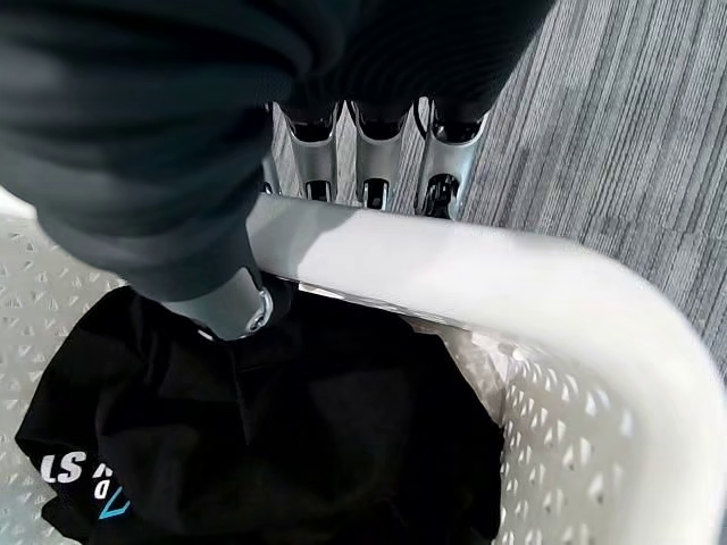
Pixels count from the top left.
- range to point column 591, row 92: 48.1 centimeters
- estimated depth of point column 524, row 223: 52.0 centimeters
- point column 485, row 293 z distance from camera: 7.6 centimeters
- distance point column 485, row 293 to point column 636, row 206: 54.0 centimeters
